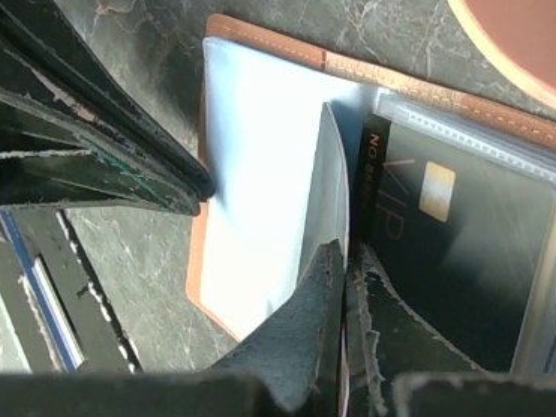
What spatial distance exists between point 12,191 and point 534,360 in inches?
7.03

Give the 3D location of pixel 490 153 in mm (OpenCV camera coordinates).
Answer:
(41, -11, 121)

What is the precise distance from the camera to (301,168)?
0.177m

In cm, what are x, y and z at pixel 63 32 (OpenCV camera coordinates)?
(-6.3, -5.3, 20.0)

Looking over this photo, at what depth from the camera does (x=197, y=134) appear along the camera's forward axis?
0.232m

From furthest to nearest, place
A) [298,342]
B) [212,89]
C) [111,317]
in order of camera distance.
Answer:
1. [111,317]
2. [212,89]
3. [298,342]

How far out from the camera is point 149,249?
0.274 metres

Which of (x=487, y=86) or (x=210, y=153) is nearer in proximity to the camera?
(x=487, y=86)

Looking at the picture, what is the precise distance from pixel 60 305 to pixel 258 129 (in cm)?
21.7

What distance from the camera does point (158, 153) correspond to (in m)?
0.204

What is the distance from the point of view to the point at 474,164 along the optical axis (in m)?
0.124

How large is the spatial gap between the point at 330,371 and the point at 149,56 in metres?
0.195

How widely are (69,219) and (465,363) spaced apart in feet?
0.947

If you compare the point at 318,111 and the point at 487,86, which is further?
the point at 318,111

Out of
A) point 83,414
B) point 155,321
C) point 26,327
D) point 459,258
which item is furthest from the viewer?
point 26,327

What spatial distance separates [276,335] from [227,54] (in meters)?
0.125

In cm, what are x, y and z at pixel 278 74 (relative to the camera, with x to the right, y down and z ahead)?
(0.1, -3.7, 18.0)

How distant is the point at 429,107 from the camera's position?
0.142 metres

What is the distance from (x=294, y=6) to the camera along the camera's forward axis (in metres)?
0.181

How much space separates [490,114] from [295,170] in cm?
6.1

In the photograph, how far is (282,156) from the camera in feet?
0.601

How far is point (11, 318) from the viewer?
1.399 feet
